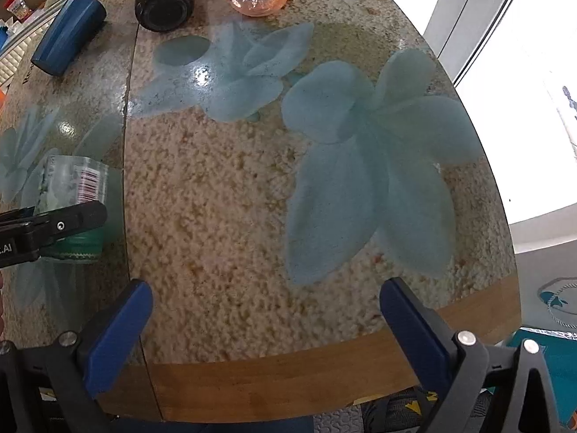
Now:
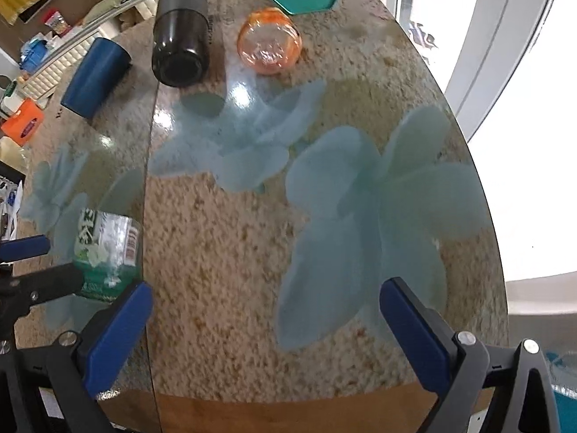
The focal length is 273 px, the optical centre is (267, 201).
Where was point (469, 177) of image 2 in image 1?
[457, 110]
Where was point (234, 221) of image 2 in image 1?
[229, 150]
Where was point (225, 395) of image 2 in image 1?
[233, 353]
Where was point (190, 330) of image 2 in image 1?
[184, 278]
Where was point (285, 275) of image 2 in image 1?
[290, 202]
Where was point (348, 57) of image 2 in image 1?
[332, 5]
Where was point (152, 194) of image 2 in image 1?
[133, 135]
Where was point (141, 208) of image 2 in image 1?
[121, 151]
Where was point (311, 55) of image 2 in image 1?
[297, 3]
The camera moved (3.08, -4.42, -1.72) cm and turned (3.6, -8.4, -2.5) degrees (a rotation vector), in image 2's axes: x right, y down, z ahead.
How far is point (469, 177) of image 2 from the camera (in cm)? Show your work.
Same point in image 1: (457, 110)
Lens distortion: too large to triangulate
Depth ≈ 19.4 cm
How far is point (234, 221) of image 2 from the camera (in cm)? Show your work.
Same point in image 1: (229, 150)
Lens distortion: small
Without the rotation = (229, 150) rotated by (-3.6, 8.4, 2.5) degrees = (271, 167)
Shift in y = 167 - 221 = -54 px
Pixels from centre = 167 - 201 = -34 px
Depth = (focal length * move down - pixels from centre * move ahead) / shift = (273 * (-4.42) - (-34) * (-1.72)) / (-54) = (-1206.66 - 58.48) / (-54) = -1265.14 / (-54) = 23.4 cm
